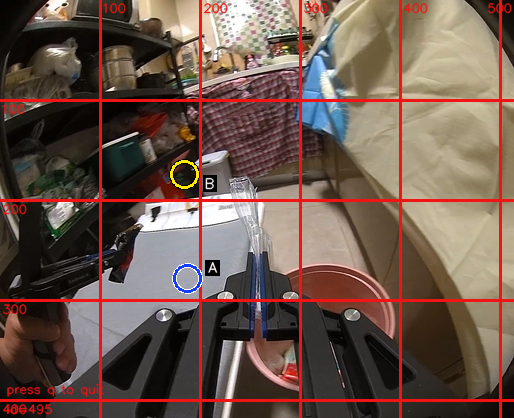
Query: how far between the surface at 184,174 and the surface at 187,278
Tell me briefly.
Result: My estimate is 40 inches.
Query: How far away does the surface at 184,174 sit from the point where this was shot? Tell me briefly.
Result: Roughly 49 inches from the viewpoint.
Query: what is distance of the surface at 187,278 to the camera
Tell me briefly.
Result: I'd say 14 inches.
